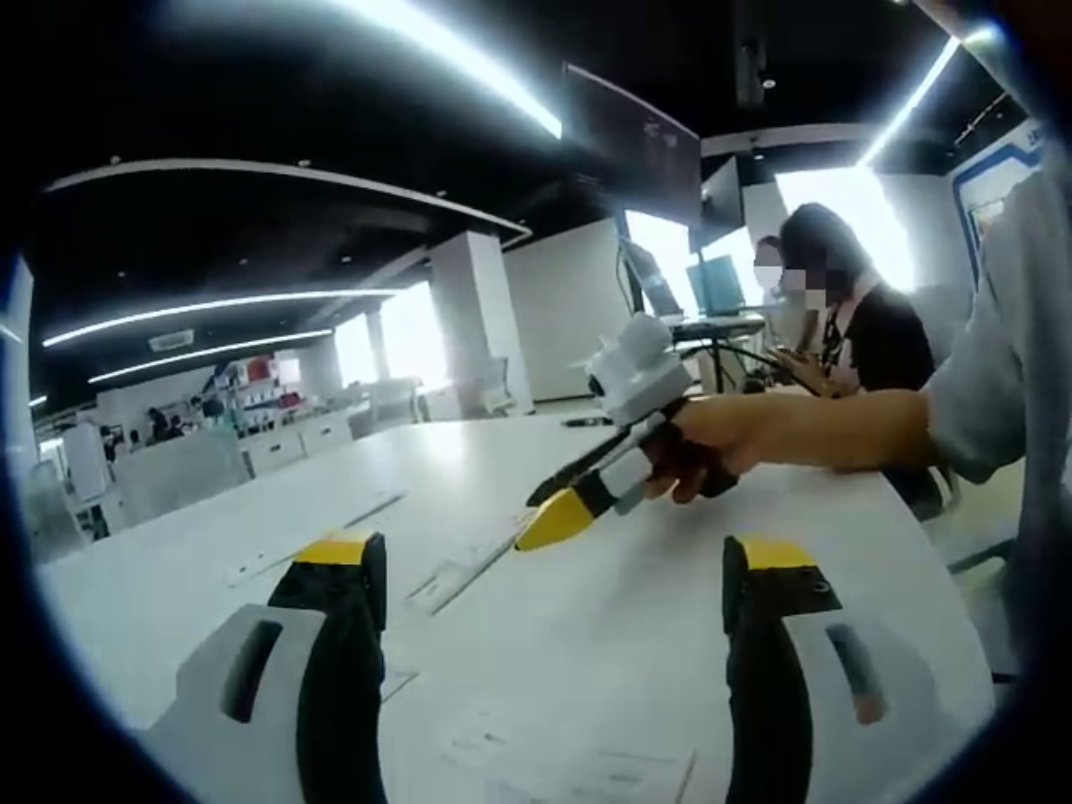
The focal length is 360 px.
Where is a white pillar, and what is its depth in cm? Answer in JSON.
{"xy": [471, 288], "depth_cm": 415.2}
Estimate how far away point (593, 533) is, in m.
0.29
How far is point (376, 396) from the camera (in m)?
2.48
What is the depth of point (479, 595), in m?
0.23
